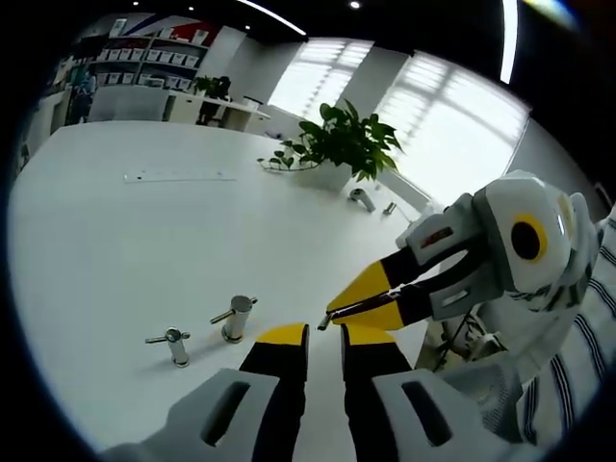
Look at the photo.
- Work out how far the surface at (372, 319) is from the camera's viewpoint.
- 0.122 meters
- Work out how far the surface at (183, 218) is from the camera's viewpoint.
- 0.288 meters
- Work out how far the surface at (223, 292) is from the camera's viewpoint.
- 0.231 meters
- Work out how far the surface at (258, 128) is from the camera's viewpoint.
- 2.761 meters
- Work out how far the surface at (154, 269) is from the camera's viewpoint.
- 0.191 meters
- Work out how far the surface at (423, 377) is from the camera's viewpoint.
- 0.052 meters
